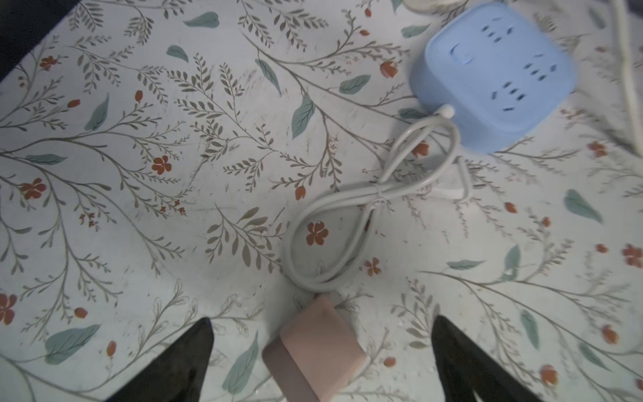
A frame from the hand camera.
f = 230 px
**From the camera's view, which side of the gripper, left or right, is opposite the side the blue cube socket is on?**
left

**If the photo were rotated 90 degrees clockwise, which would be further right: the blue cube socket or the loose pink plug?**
the blue cube socket

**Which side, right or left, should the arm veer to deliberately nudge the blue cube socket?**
right

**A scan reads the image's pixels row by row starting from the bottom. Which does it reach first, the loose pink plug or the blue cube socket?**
the loose pink plug

